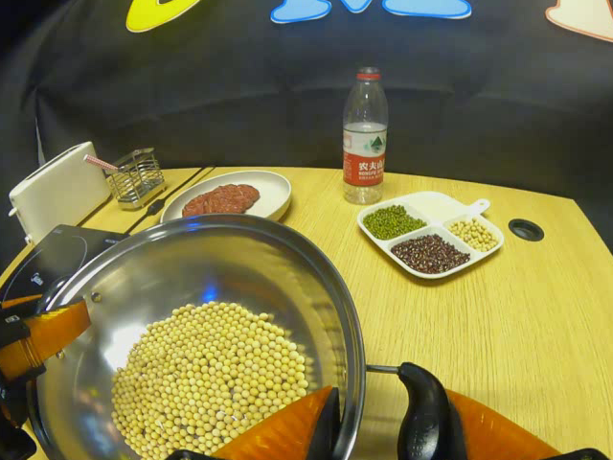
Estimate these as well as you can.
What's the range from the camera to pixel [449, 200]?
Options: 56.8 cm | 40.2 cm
40.2 cm

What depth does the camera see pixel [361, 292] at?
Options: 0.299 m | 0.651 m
0.299 m

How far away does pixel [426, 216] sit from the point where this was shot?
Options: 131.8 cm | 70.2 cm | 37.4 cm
37.4 cm

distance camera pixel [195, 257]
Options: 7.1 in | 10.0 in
10.0 in

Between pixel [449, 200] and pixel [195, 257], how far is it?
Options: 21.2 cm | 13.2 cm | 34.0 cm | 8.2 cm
34.0 cm

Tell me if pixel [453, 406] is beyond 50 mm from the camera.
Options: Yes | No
Yes

